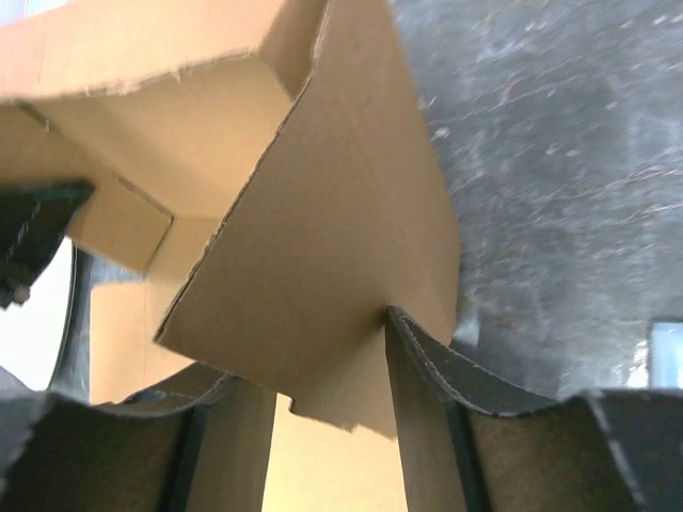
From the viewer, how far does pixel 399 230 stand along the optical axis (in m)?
0.15

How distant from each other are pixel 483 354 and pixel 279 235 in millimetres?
182

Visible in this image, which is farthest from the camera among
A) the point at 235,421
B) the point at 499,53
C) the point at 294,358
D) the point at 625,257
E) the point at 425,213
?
the point at 499,53

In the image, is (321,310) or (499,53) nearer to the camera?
(321,310)

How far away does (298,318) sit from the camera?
10.6 centimetres

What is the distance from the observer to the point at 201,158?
9.88 inches

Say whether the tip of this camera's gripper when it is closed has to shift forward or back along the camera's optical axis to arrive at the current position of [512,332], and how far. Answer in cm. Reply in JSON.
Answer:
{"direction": "forward", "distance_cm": 8.2}

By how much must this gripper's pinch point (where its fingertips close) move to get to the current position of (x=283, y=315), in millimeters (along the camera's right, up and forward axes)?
(-12, 7, -49)

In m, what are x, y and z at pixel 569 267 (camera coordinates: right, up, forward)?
(0.122, -0.005, 0.219)

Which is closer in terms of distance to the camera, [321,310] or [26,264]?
[321,310]

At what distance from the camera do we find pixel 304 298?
0.351 ft

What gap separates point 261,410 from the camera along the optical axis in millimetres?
110

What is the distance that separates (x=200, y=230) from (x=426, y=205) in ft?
0.73

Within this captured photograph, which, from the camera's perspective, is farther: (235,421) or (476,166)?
(476,166)

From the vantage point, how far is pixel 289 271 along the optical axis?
0.10 meters

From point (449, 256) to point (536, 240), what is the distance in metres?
0.05

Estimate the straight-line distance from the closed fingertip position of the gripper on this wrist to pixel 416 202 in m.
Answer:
0.06

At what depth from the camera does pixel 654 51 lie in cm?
20.6

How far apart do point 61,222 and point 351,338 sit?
250mm

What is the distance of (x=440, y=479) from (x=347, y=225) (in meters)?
0.07

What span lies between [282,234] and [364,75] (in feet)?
0.19

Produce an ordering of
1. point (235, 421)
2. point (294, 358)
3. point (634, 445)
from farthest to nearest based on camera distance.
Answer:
point (294, 358) > point (235, 421) > point (634, 445)

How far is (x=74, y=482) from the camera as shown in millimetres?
38

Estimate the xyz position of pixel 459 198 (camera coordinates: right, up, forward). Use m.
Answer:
(0.072, 0.035, 0.251)

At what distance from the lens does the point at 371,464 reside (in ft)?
0.86

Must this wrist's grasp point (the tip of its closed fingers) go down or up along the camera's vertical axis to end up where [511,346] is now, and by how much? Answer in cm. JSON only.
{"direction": "down", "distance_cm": 2.9}

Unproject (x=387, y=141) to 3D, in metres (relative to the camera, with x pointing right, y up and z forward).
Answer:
(0.016, 0.039, 0.141)
